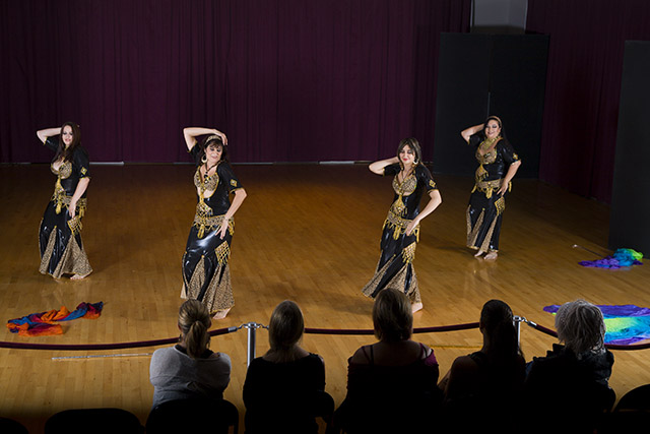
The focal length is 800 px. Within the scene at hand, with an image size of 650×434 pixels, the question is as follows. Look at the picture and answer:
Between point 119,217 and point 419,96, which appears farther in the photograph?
point 419,96

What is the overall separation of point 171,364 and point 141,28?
36.2 ft

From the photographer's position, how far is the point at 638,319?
634 cm

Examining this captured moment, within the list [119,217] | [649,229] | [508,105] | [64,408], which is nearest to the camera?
[64,408]

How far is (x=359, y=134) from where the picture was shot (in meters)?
15.1

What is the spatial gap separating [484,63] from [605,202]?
123 inches

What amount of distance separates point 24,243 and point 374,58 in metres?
8.26

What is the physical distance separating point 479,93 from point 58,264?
323 inches

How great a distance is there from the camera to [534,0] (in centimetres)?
1367

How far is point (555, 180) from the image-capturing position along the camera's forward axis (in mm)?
12922

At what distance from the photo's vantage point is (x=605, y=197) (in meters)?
11.5

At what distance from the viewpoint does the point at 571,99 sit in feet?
40.7

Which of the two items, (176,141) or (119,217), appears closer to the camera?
(119,217)

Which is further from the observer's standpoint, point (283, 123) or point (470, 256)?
point (283, 123)

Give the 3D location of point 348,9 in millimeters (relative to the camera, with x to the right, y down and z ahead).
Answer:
(430, -3731, 14477)

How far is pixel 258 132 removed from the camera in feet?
47.8

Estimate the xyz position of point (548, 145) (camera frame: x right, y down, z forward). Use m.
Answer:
(3.65, -1.16, 13.11)

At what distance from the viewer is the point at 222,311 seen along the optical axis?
624 cm

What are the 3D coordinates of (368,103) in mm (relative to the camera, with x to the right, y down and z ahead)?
(805, -2123, 15000)

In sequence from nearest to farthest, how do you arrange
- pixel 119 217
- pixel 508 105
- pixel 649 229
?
pixel 649 229 < pixel 119 217 < pixel 508 105

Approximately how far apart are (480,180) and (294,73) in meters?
6.97

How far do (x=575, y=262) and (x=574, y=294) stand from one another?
1128 millimetres

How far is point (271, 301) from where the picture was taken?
6.70 metres
